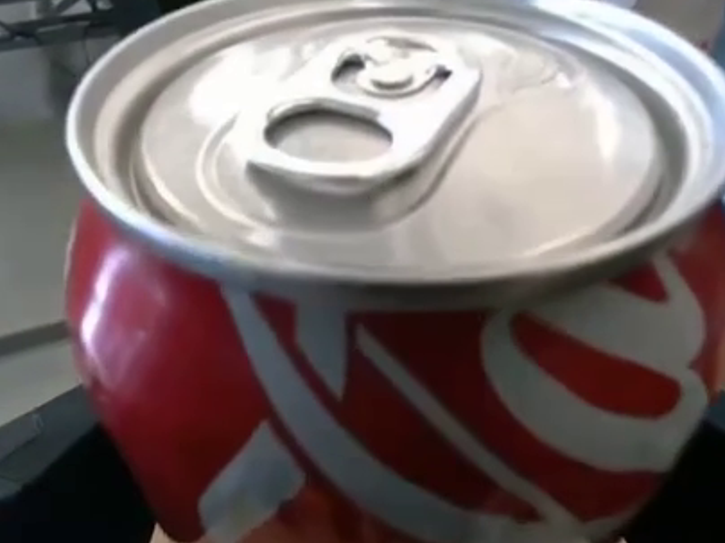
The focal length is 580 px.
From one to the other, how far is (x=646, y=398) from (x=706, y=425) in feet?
0.059

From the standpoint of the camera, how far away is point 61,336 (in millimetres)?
1510

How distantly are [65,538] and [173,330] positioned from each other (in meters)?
0.029

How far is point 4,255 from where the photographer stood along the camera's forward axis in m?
1.767

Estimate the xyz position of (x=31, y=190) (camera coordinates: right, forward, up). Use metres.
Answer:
(-1.187, 2.027, 0.290)

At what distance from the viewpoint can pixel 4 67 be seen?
2.856 meters

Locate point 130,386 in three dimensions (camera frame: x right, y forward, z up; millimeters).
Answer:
(-25, 61, -12)

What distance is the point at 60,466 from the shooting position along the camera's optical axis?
6.2 centimetres

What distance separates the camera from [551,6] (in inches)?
3.26

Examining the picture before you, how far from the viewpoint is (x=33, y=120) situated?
7.952 ft

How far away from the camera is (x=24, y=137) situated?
232.0 centimetres

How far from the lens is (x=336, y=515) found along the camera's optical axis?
0.221ft

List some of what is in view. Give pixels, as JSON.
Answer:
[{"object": "red canned beverage", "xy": [390, 307]}]
